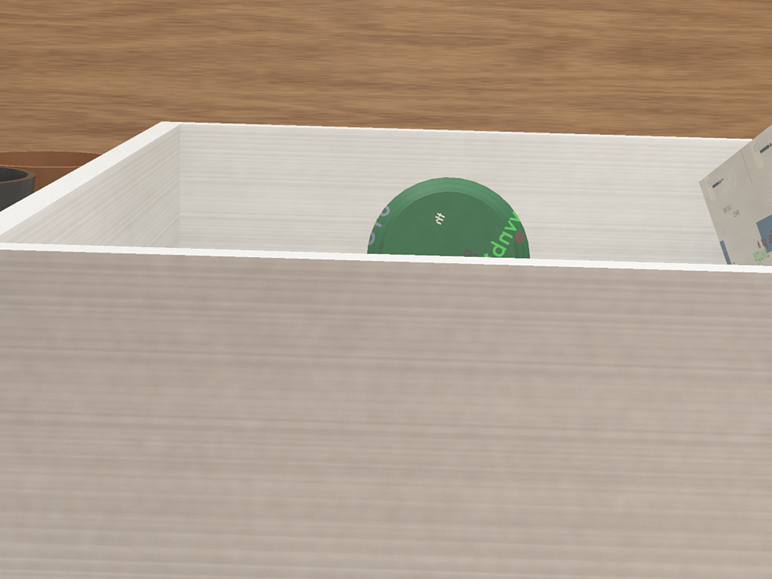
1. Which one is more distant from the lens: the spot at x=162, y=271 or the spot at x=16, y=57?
The spot at x=16, y=57.
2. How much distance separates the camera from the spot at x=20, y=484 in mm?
439 millimeters.
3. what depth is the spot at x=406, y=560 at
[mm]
442 millimeters.
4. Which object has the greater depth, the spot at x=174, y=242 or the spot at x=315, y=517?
The spot at x=174, y=242.
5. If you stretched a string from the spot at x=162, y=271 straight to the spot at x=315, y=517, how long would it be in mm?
77 millimeters.
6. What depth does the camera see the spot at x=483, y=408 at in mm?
434 millimeters.
